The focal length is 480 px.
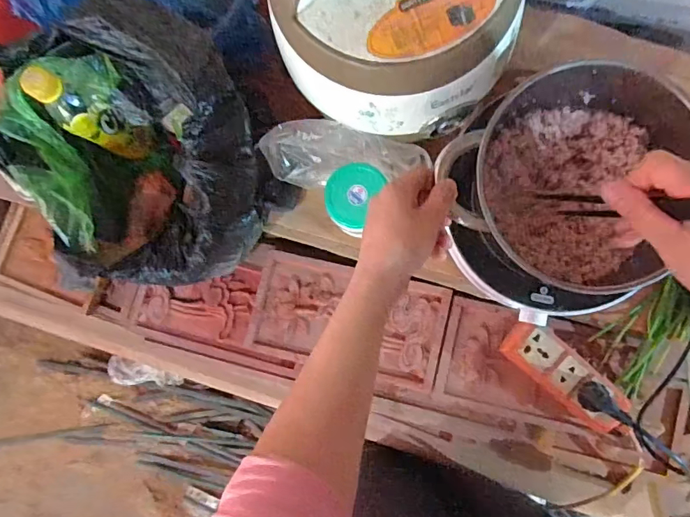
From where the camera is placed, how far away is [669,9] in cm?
56.7

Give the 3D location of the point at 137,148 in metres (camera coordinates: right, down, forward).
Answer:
(-0.253, -0.134, 0.615)

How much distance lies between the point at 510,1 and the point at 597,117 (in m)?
0.160

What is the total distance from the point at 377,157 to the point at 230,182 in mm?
164

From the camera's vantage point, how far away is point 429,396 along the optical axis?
0.598m

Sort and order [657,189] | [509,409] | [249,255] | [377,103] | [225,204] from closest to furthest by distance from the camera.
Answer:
[657,189]
[377,103]
[225,204]
[509,409]
[249,255]

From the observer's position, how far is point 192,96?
46.6 centimetres

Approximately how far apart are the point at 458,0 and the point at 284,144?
0.225 meters

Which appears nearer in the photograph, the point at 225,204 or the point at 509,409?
the point at 225,204

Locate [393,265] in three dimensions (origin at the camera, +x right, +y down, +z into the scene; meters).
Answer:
(0.039, 0.006, 0.373)

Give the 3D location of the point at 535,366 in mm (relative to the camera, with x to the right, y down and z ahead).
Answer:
(227, 129, 551)

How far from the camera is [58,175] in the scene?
56.4cm

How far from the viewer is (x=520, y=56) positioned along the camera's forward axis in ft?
1.993

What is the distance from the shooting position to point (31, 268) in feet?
2.862

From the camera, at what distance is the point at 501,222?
505 millimetres

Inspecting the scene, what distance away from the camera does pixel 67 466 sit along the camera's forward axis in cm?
160.6

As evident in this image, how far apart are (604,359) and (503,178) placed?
10.77 inches

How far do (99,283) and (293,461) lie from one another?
0.627 metres

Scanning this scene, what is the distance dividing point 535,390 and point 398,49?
432 mm

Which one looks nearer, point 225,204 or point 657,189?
point 657,189

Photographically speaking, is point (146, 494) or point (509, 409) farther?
point (146, 494)

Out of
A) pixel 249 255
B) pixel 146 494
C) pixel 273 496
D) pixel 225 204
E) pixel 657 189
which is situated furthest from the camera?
pixel 146 494

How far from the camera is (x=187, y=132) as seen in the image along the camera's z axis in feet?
1.562
